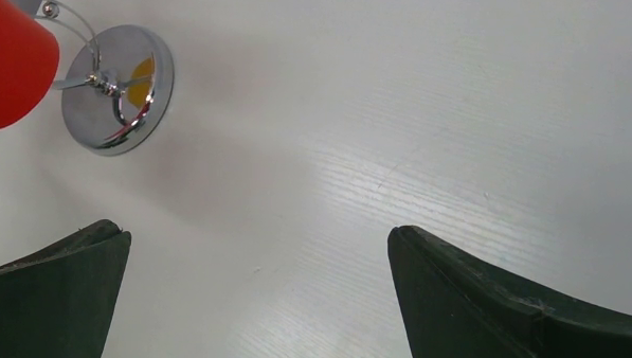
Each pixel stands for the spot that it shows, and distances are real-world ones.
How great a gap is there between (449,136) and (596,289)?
14.0 cm

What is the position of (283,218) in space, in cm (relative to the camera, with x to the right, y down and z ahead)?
(-2.9, 3.4, 39.5)

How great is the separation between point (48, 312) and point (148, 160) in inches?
15.36

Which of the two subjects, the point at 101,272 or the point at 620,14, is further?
the point at 620,14

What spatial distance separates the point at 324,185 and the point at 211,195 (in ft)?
0.367

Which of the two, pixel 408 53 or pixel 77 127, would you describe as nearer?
pixel 408 53

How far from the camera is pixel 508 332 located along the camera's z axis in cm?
8.3

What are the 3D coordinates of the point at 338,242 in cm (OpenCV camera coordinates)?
(1.7, 5.1, 37.6)

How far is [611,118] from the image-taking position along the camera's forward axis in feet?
1.089

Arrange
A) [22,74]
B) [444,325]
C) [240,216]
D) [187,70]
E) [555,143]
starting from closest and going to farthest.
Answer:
1. [444,325]
2. [22,74]
3. [555,143]
4. [240,216]
5. [187,70]

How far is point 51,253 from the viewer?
10.5cm

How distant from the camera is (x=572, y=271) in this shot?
32.0 centimetres

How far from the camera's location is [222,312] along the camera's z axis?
39.6cm

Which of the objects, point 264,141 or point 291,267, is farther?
point 264,141

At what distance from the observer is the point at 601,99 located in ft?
1.103

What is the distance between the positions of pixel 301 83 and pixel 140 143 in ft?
0.611

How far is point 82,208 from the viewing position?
1.569 feet

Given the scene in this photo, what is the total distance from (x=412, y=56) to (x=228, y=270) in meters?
0.242

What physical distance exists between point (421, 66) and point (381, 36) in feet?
0.152

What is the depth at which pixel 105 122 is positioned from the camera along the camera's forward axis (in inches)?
18.18

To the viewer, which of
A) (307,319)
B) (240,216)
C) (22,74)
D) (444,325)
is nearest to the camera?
(444,325)

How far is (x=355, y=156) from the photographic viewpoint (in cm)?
38.6

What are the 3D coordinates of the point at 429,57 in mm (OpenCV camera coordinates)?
(91, -99, 383)
